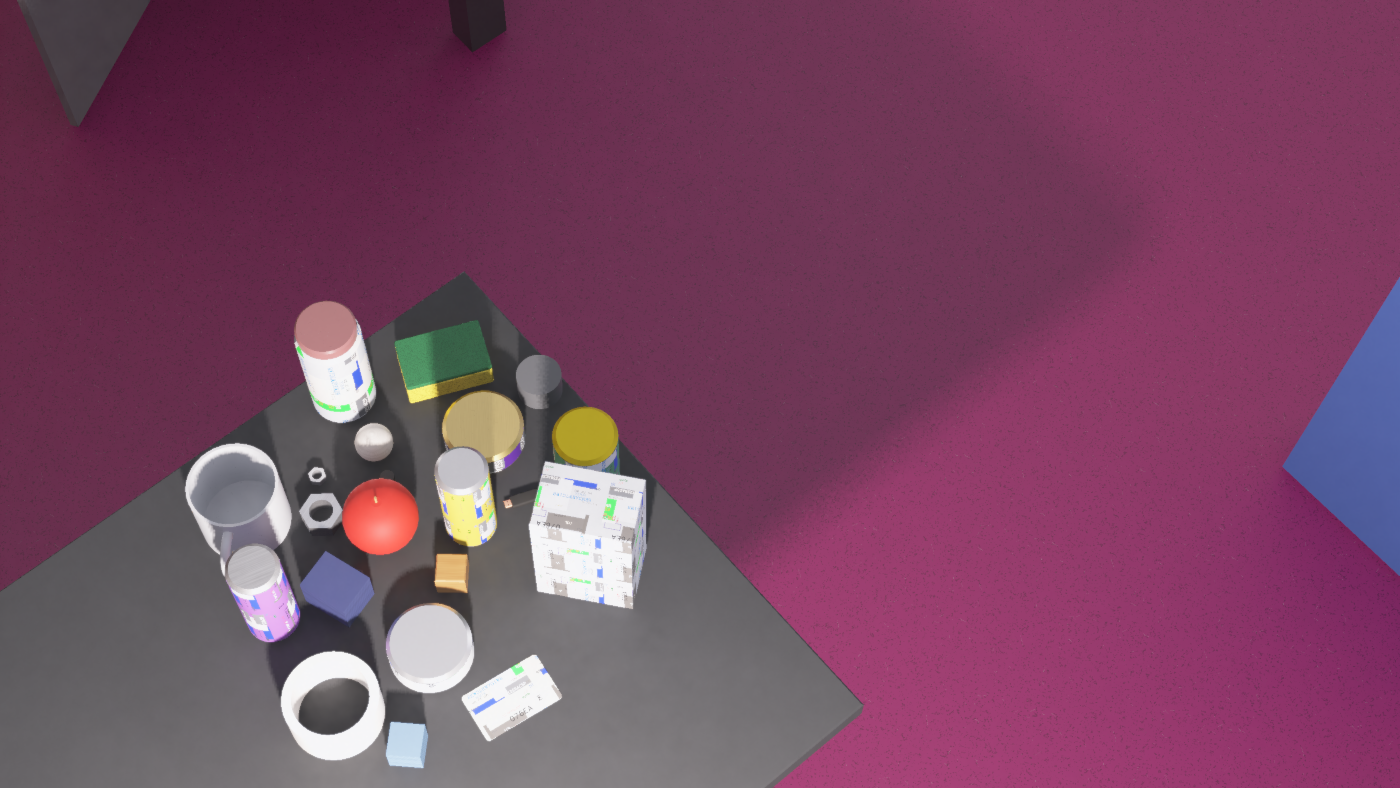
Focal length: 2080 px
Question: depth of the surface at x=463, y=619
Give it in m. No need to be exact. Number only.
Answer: 2.1

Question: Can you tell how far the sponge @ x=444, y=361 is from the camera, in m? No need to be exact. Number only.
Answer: 2.2

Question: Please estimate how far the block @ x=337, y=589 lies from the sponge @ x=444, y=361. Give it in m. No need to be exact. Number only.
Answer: 0.3

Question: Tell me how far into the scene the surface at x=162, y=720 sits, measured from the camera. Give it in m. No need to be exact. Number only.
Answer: 2.0

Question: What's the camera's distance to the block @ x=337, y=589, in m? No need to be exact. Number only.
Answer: 2.1

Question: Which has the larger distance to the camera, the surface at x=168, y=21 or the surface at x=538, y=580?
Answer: surface at x=168, y=21

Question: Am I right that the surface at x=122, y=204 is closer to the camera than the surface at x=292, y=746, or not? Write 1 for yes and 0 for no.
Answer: 0

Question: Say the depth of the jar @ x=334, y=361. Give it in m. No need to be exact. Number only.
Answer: 2.1

